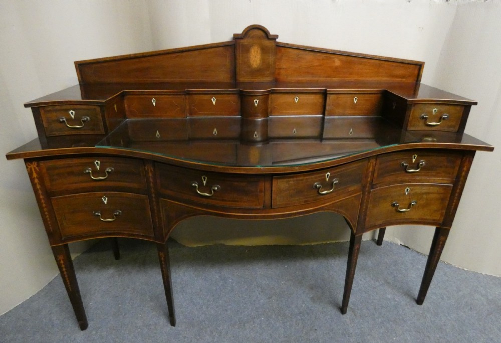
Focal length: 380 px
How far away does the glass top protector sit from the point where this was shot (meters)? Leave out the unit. 1.19
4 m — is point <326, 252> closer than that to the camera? yep
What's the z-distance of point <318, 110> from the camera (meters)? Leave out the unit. 1.54
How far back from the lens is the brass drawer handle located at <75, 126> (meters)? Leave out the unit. 1.30
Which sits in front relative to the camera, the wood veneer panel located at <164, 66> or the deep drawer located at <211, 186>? deep drawer
